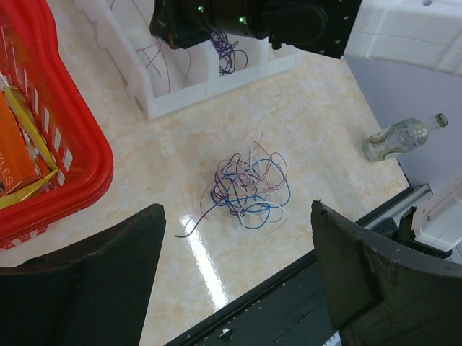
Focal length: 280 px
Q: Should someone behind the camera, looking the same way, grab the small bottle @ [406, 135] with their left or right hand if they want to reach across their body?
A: left
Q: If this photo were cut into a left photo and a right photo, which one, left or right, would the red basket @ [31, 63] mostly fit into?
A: left
